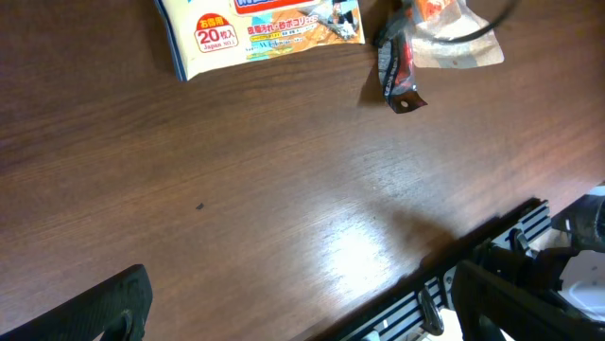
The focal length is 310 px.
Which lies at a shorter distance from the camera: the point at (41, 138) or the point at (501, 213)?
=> the point at (41, 138)
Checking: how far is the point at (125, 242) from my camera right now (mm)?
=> 297 mm
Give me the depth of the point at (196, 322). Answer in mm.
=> 334 mm
